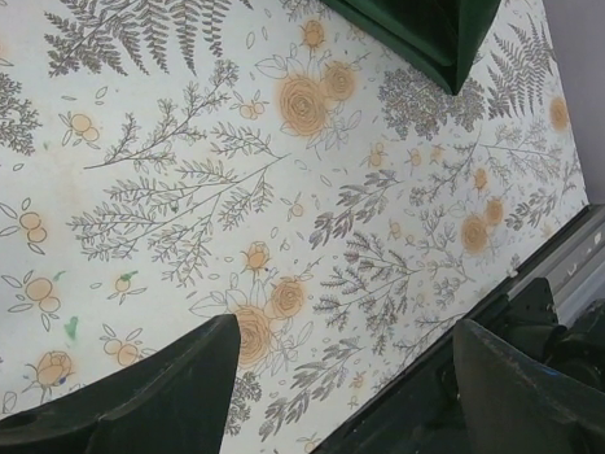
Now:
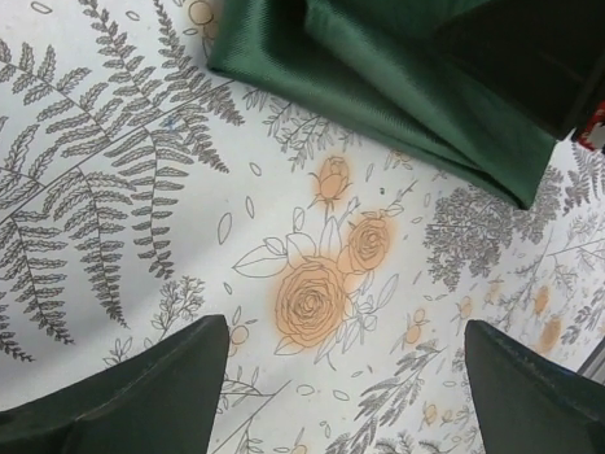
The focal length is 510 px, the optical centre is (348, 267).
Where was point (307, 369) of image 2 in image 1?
[302, 150]
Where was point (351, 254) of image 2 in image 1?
[327, 85]
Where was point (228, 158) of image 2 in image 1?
[252, 2]
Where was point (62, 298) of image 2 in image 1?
[165, 47]
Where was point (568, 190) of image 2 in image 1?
[490, 101]
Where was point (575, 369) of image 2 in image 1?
[524, 256]
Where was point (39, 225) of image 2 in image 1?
[158, 4]
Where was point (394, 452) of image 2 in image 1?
[369, 247]
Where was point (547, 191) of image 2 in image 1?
[472, 95]
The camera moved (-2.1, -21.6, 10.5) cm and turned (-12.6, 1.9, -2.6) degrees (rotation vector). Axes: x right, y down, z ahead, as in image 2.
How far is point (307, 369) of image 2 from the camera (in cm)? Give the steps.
Match in image 1: (302, 150)
Lens distortion: small
Corrected for the turn = (302, 150) rotated by (12.6, -1.9, 2.6) degrees = (289, 20)
Shift in y = 20 - 369 = -349 px
Pixels from centre = 20 - 267 = -247 px
Depth = (focal length * move down - pixels from centre * move ahead) / shift = (510 * (-21.6) - (-247) * 10.5) / (-349) = (-11016 - (-2593.5)) / (-349) = -8422.5 / (-349) = 24.1 cm
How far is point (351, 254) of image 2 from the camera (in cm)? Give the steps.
Match in image 1: (327, 85)
Lens distortion: small
Corrected for the turn = (327, 85) rotated by (12.6, -1.9, 2.6) degrees = (319, -56)
Shift in y = -56 - 254 = -310 px
Pixels from centre = -56 - 267 = -323 px
Depth = (focal length * move down - pixels from centre * move ahead) / shift = (510 * (-21.6) - (-323) * 10.5) / (-310) = (-11016 - (-3391.5)) / (-310) = -7624.5 / (-310) = 24.6 cm
